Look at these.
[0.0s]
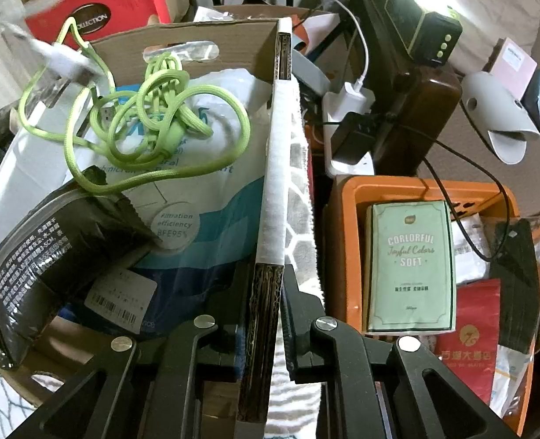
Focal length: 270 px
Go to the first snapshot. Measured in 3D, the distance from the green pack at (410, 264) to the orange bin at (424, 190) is 8.6 centimetres.
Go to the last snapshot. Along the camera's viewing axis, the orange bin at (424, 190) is 25.1 centimetres out.
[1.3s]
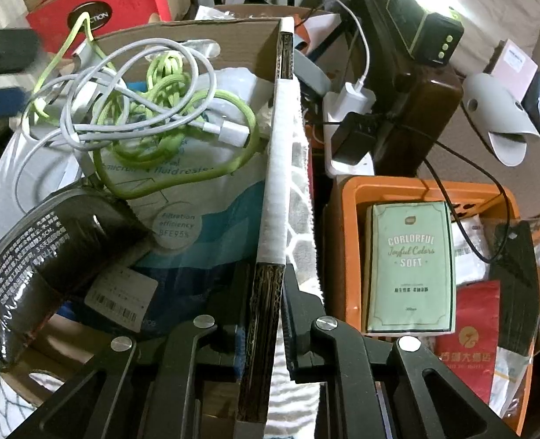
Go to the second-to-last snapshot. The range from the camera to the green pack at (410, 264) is 21.6 centimetres.
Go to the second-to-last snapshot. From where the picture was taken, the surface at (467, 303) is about 22.9 centimetres away.
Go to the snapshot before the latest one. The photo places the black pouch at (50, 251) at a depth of 9.7 centimetres.
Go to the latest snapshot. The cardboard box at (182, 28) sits 16.5 centimetres from the camera.
